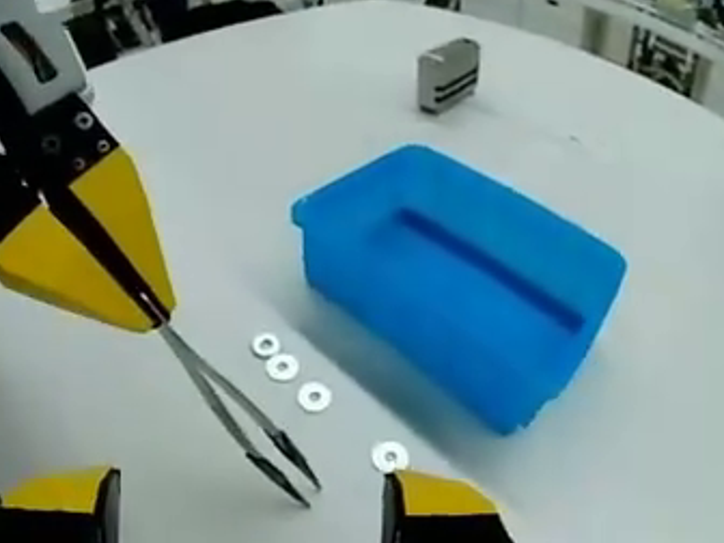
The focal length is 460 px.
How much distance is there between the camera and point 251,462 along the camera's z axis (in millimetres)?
190

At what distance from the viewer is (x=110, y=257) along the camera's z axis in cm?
10.9

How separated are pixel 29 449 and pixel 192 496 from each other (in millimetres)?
92

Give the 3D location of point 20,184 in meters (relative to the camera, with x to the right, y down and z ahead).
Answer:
(-0.084, -0.022, 0.088)

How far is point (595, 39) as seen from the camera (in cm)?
244.7

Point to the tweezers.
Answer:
(231, 414)

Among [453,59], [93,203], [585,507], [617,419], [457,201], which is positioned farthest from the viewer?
[453,59]

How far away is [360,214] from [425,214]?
0.184ft

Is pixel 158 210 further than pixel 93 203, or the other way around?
pixel 158 210

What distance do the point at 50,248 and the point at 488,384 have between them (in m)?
0.183

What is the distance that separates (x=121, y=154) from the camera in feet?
0.353

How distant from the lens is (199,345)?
237mm

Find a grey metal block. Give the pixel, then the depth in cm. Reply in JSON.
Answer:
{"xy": [449, 74], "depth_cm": 46.5}

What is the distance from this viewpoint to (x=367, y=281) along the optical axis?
0.231 meters

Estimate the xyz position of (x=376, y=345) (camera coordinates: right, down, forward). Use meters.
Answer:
(0.008, 0.041, 0.250)

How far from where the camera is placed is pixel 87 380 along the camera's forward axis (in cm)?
20.9

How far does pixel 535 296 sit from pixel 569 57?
746 millimetres

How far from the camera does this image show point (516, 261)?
291 mm

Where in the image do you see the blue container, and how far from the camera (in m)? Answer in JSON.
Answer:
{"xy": [457, 274], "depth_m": 0.294}

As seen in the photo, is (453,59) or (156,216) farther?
(453,59)
